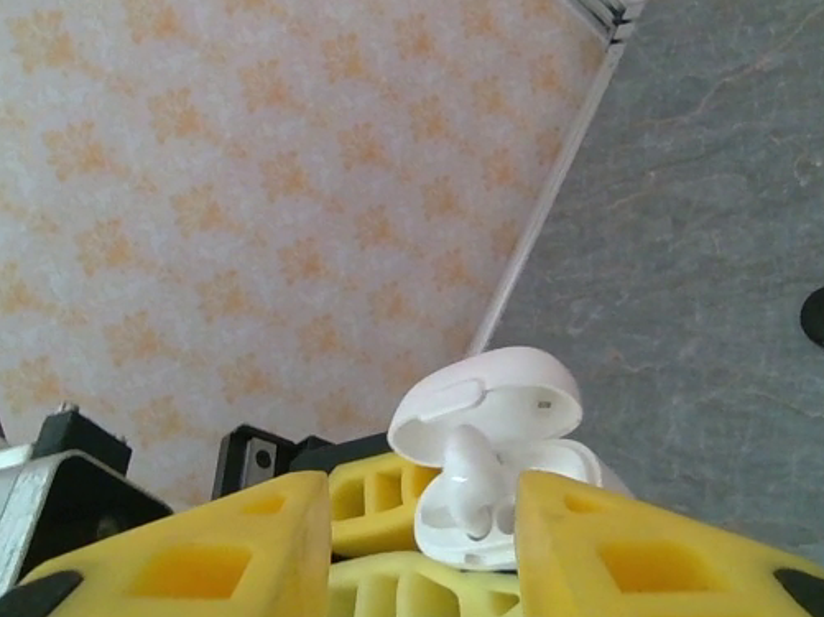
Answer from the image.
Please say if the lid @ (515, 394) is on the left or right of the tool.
Right
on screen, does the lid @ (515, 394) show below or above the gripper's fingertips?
Above
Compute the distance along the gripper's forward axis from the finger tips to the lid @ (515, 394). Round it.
4 cm
